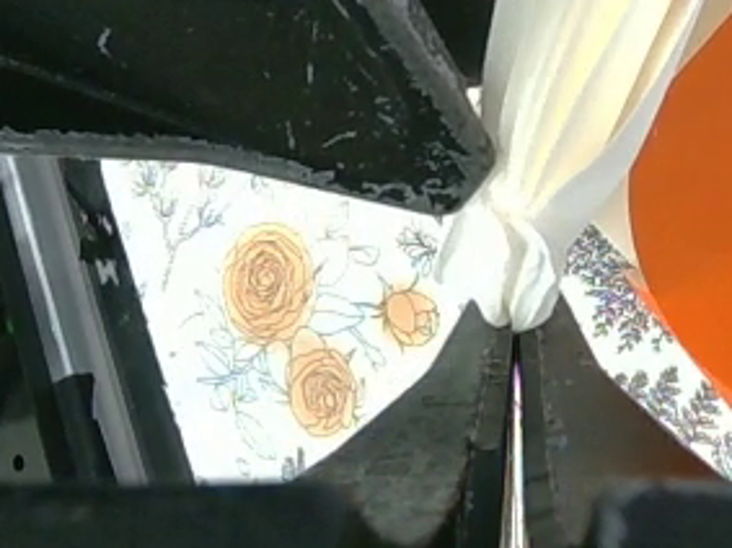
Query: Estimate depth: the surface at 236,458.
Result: 34.3 cm.
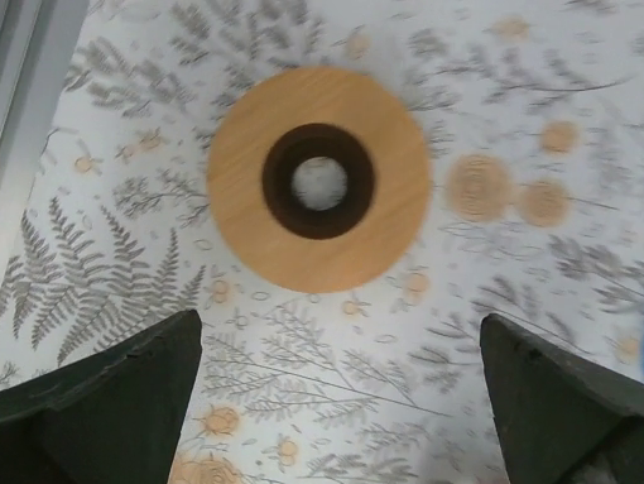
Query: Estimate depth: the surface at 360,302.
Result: 29.5 cm.
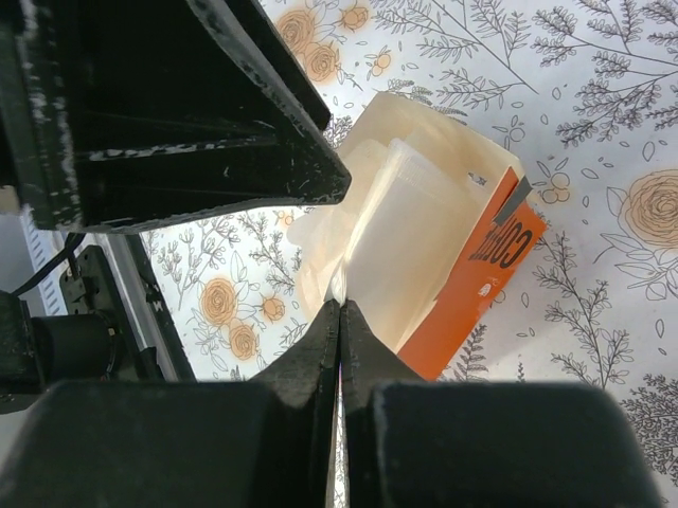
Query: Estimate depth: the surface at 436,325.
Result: 18.0 cm.
